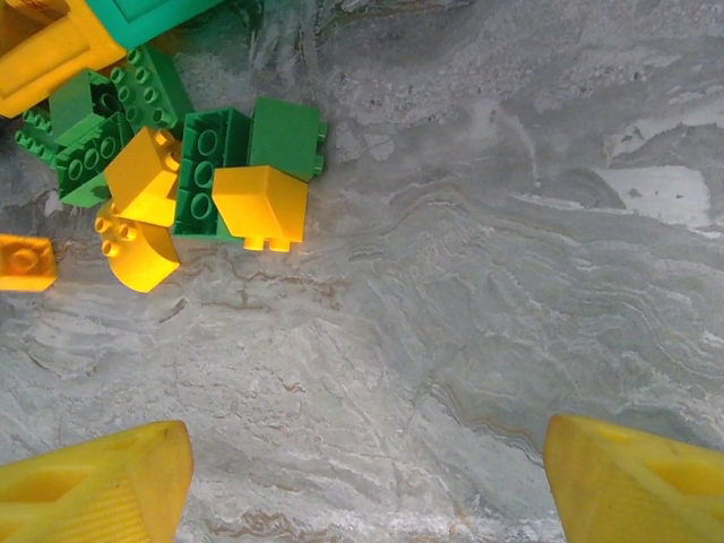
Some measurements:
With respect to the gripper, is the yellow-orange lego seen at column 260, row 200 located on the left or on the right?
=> left
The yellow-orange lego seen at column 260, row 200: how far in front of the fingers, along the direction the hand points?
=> 116 mm
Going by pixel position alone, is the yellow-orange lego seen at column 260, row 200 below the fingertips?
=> no
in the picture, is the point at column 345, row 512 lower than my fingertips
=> yes
